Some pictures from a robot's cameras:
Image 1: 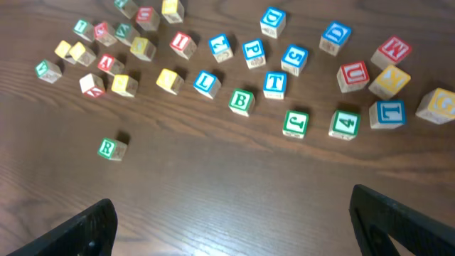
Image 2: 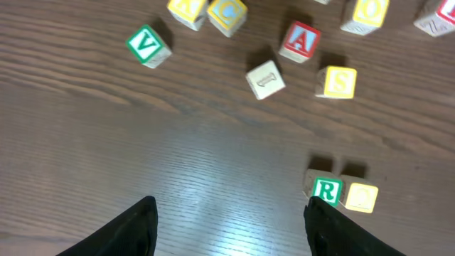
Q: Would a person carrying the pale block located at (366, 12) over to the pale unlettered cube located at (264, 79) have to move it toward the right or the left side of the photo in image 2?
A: Left
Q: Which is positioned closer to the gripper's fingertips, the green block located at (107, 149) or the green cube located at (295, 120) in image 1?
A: The green cube
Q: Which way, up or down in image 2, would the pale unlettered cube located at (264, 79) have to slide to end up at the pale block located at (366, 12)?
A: Up
